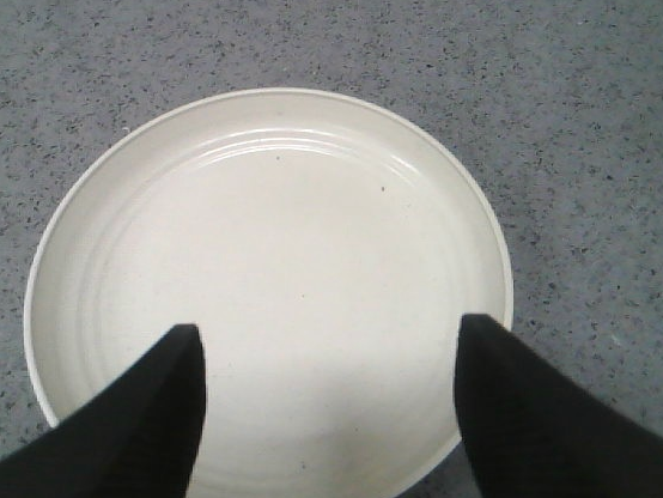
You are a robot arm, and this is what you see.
From where the picture was taken, pixel (141, 299) is about 26.6cm away.
From the lens, pixel (467, 133) is about 31.8cm away.
In this image, the depth of pixel (113, 135) is roughly 31.8cm.
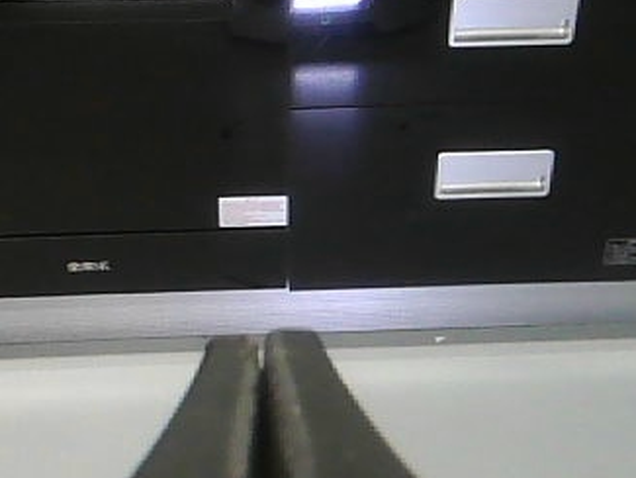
From where the picture was taken, pixel (276, 373) is about 10.9cm away.
From the lens, pixel (28, 316) is about 145.2cm away.
In this image, the depth of pixel (314, 79) is roughly 127.4cm.
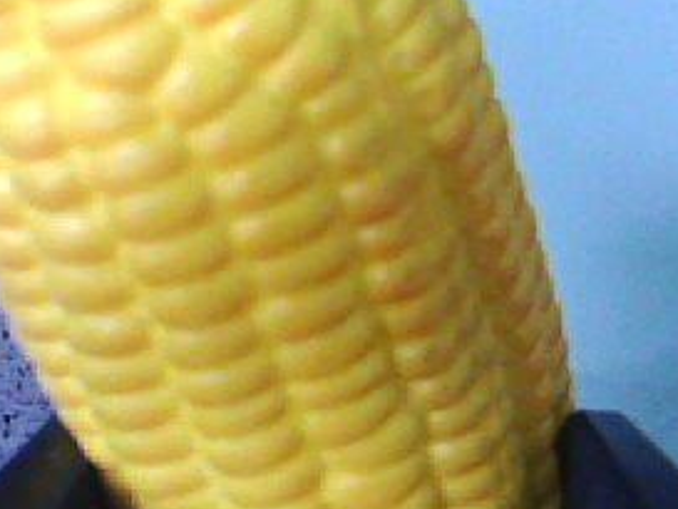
From where the picture was taken, pixel (460, 157) is about 10.0cm away.
From the lens, pixel (237, 18) is about 8.7cm away.
In this image, the depth of pixel (33, 222) is roughly 9.4cm.
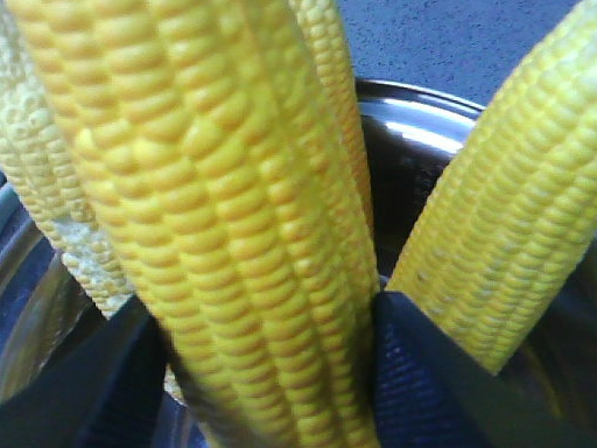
From where the picture was taken, pixel (160, 149) is about 8.7cm away.
From the lens, pixel (169, 310) is about 10.2cm away.
In this image, the depth of pixel (406, 264) is roughly 19.9cm.
